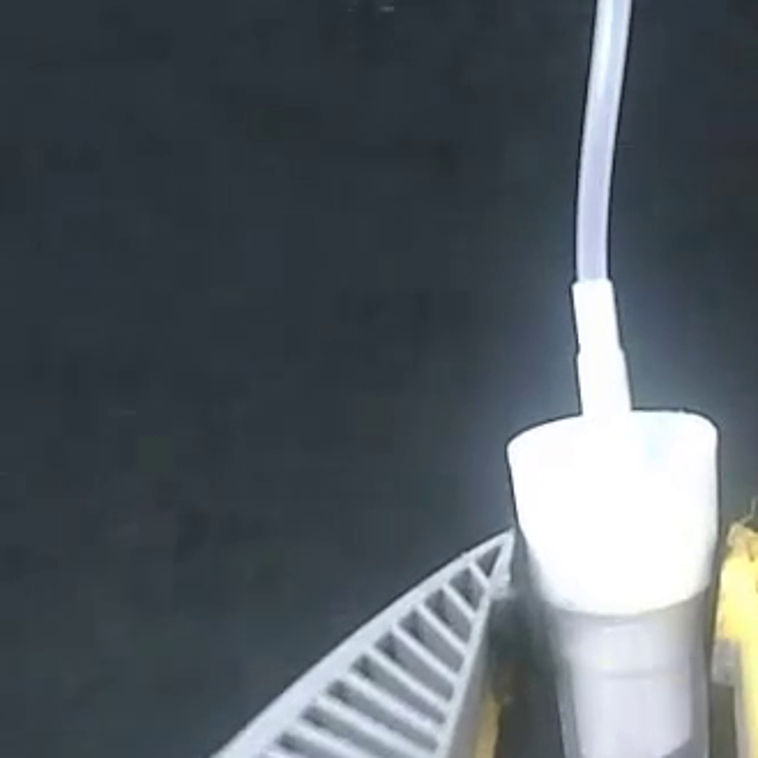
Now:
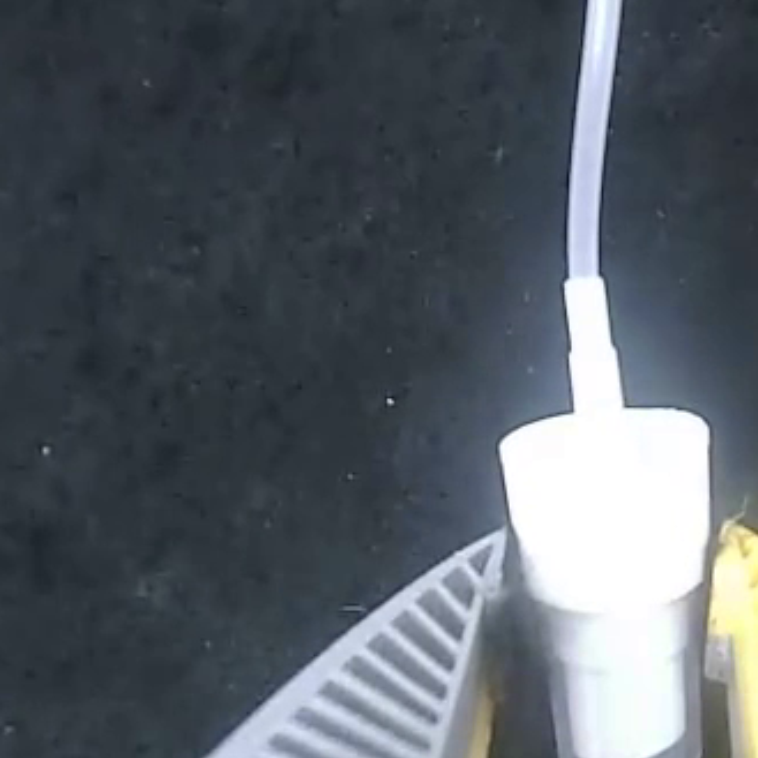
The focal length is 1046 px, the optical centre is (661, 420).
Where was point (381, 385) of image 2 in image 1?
hidden
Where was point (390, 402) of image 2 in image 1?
hidden
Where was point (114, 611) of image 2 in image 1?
hidden
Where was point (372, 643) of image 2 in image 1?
on the gripper
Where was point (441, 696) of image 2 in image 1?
on the gripper
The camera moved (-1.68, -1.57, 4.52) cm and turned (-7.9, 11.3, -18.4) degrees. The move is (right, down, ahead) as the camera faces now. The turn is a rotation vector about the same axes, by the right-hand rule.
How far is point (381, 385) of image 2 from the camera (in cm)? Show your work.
Same point in image 1: hidden, so can't triangulate
Estimated depth ≈ 14.8 cm
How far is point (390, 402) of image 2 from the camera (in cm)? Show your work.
Same point in image 1: hidden, so can't triangulate
Estimated depth ≈ 14.9 cm
